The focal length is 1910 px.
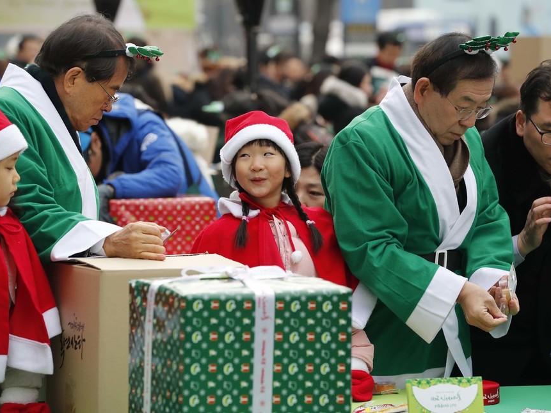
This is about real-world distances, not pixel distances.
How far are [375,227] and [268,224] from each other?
0.44 metres

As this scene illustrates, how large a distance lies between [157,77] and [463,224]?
1026 cm

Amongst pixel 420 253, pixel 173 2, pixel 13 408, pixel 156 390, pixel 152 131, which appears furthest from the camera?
pixel 173 2

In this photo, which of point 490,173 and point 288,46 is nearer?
point 490,173

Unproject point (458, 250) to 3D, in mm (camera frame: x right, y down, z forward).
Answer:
(646, 157, 6747)

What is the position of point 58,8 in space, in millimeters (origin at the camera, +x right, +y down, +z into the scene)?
(-2511, -2292, 22122)

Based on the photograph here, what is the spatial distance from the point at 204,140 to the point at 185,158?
1.93m

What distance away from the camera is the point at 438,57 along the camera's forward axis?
641 cm

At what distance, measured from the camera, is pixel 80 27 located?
243 inches

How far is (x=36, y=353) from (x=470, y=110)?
70.7 inches

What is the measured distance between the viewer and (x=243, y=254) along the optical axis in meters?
6.45

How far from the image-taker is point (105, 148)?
1023cm

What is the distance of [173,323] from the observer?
4.43m

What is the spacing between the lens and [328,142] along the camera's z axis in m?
13.6

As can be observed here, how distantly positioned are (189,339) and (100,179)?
600cm

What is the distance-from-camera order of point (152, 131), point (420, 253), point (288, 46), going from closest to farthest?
1. point (420, 253)
2. point (152, 131)
3. point (288, 46)

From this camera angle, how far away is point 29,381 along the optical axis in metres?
5.62

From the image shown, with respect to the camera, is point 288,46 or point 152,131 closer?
point 152,131

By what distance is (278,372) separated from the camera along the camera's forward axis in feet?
14.9

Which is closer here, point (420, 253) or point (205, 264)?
point (205, 264)

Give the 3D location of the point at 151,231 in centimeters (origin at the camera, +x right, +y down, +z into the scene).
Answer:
(-37, 7, 564)

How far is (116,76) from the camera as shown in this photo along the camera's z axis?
625cm

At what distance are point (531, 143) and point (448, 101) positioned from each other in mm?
1084
